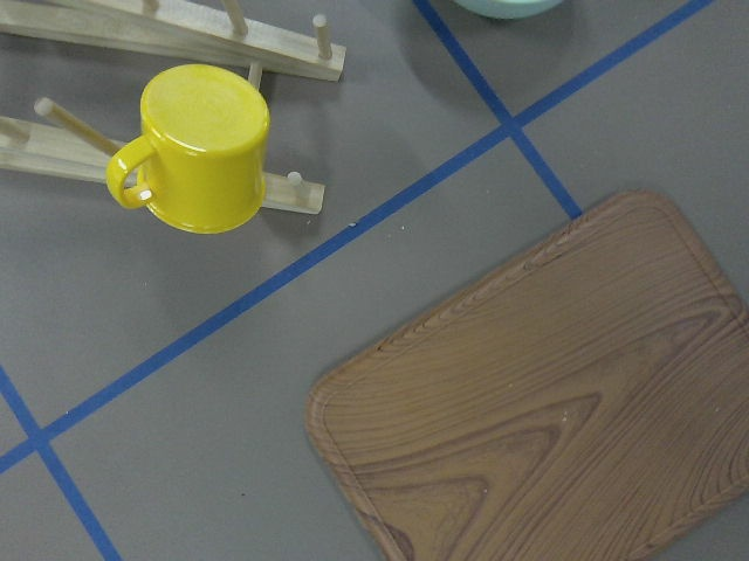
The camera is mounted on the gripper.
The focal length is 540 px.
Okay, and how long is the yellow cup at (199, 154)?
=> About 9.3 centimeters
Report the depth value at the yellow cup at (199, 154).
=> About 27.3 centimeters
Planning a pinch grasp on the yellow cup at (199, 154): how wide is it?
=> About 6.6 centimeters
